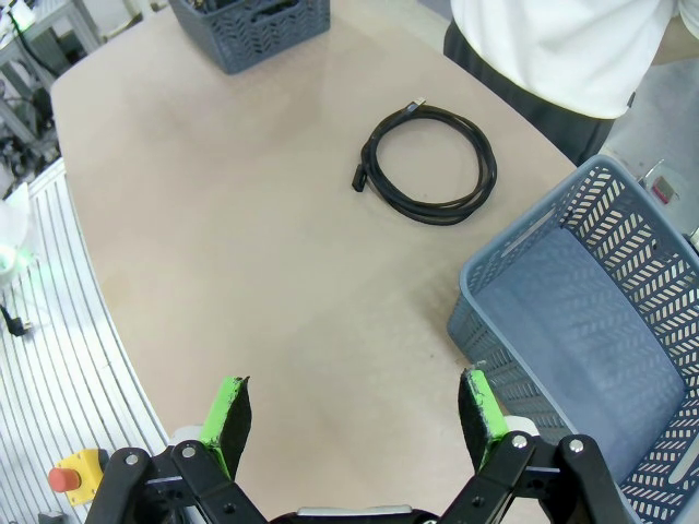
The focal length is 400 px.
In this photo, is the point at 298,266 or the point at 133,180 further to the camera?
the point at 133,180

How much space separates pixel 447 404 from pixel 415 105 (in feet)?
1.187

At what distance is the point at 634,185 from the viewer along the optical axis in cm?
30.5

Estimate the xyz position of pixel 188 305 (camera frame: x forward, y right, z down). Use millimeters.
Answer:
(418, -182, 40)

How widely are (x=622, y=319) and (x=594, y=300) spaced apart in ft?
0.144

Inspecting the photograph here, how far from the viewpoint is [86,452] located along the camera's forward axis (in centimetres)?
44.3

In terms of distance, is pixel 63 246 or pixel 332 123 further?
pixel 63 246

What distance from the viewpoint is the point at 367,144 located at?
469 millimetres

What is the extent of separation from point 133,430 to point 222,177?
0.390 m

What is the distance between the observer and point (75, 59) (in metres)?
1.440

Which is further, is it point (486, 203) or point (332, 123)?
point (332, 123)

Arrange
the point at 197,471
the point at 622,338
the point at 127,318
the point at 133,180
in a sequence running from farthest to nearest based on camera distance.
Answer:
the point at 133,180 → the point at 127,318 → the point at 622,338 → the point at 197,471

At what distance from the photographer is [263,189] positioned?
0.469 metres

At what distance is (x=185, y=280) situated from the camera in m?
0.430

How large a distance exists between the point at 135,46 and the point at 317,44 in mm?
389

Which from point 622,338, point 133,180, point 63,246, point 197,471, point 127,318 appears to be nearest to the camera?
point 197,471

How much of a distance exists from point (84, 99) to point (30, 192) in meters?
0.294

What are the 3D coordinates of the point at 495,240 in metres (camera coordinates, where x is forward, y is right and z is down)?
(0.291, 0.112, -0.022)

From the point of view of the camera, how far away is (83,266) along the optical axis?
0.595 meters

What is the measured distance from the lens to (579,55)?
0.388m

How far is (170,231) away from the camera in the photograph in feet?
1.492

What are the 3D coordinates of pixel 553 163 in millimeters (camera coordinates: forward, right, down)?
(465, 270, -142)

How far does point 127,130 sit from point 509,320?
1.982 feet
